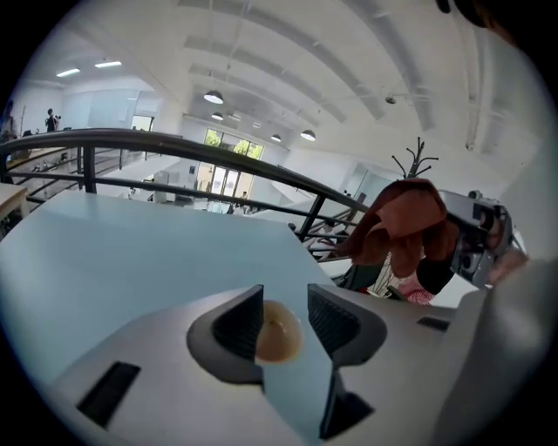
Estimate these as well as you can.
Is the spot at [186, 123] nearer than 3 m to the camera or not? no
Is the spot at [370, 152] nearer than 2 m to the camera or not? no
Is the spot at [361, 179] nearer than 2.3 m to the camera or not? no
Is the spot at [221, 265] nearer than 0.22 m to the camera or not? no
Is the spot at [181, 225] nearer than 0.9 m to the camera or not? yes
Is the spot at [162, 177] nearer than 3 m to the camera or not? no
